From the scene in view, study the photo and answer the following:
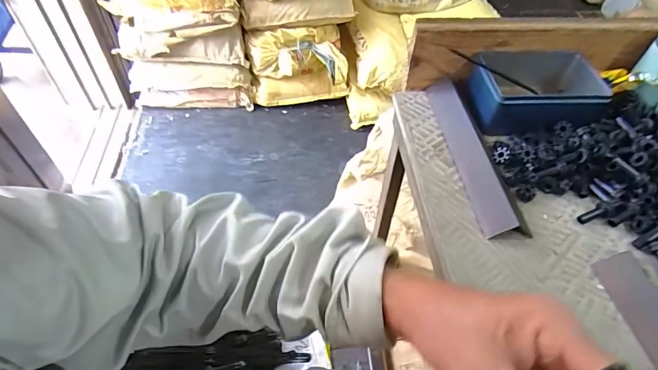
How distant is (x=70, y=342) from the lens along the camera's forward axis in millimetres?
232

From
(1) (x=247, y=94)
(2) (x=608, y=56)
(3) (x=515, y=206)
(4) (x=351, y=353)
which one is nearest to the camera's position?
(3) (x=515, y=206)

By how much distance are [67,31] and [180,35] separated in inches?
18.35

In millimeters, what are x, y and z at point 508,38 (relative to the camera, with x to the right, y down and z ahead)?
(231, -188, 519)

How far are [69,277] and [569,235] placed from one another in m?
0.445

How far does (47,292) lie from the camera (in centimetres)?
21.7

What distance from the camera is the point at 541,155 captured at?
1.518 feet

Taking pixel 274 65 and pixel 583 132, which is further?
pixel 274 65

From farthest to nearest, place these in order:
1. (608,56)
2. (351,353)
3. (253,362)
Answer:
(351,353), (253,362), (608,56)

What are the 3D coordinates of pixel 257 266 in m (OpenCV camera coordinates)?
(-0.046, 0.052, 0.260)

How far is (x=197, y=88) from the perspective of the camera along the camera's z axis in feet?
5.831

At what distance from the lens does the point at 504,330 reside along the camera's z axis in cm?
18.2

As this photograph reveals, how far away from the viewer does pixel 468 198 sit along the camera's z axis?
44.7 cm

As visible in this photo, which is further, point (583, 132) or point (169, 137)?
point (169, 137)

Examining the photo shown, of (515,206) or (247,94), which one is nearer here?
(515,206)

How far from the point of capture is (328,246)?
25.0cm

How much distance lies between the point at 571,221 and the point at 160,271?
1.345 ft

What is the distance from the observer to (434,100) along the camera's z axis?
0.556 metres

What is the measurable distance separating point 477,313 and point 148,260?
0.207 metres

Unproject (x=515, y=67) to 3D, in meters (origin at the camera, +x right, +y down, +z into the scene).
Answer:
(0.261, -0.165, 0.565)

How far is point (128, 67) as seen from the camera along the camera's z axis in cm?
166.7

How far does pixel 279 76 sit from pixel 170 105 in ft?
1.708

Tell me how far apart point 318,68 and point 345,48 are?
19.6cm
